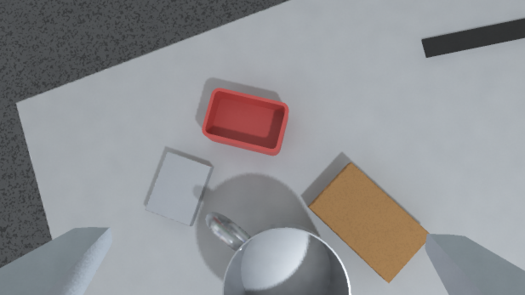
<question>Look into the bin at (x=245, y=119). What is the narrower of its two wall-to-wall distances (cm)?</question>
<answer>4</answer>
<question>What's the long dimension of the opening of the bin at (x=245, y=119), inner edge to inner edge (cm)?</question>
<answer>7</answer>
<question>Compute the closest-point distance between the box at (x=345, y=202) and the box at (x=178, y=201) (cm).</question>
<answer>10</answer>
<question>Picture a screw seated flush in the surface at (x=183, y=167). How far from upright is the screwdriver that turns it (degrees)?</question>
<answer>0</answer>
